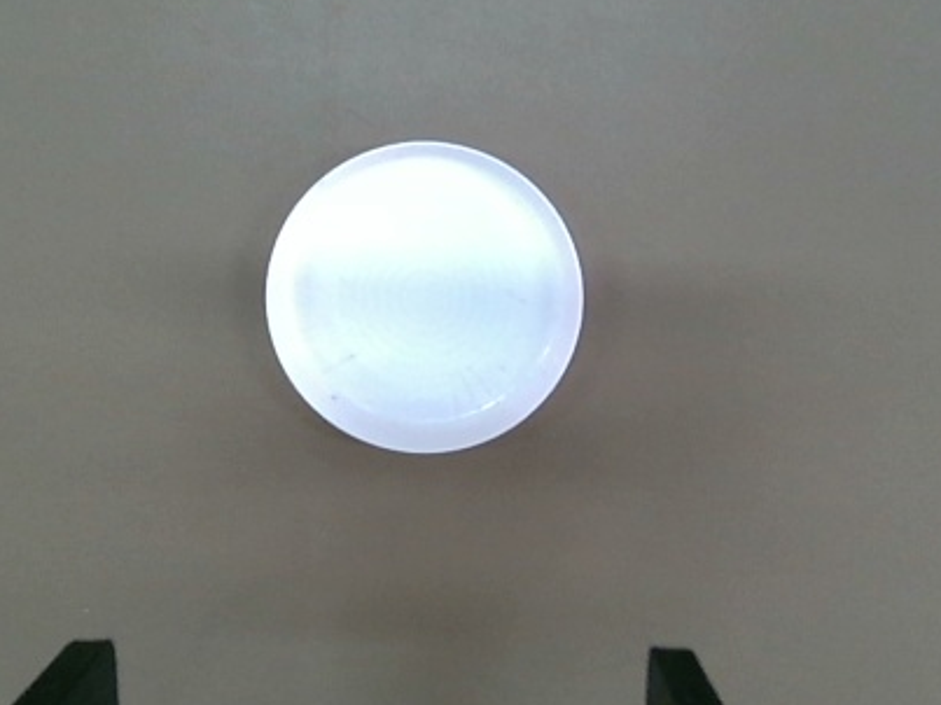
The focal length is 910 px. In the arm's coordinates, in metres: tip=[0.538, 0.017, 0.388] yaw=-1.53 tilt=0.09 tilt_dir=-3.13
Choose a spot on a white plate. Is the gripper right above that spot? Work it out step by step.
White plate: pixel (426, 297)
Where the gripper would land: (426, 307)
Error right in the picture ≈ -0.001 m
Error up in the picture ≈ 0.006 m
Picture right, in the arm's axes = (cos(yaw), sin(yaw)) = (cos(-1.53), sin(-1.53)) = (0.041, -0.999)
Picture up, in the arm's axes = (-sin(yaw), cos(yaw)) = (0.999, 0.041)
Move = error right · picture right + error up · picture up = -0.001 · (0.041, -0.999) + 0.006 · (0.999, 0.041) = (0.006, 0.001) m
New position = tip + move = (0.538, 0.017) + (0.006, 0.001) = (0.544, 0.018) m
Length of the move = √(0.006² + 0.001²) = 0.006 m
Lined up (within 0.02 m)? 0.006 < 0.02, so yes
